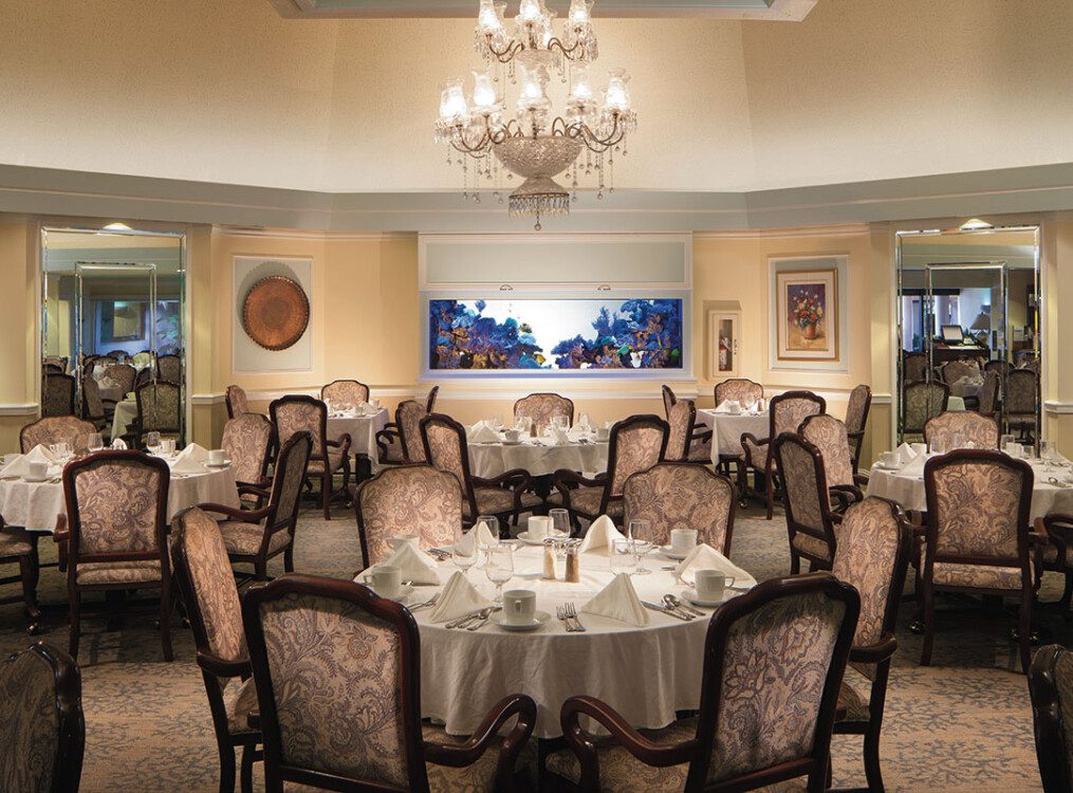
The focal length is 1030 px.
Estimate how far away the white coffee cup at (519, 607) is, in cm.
303.1
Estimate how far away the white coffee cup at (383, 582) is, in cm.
334.0
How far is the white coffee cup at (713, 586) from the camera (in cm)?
328.1
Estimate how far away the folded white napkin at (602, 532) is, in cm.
410.5
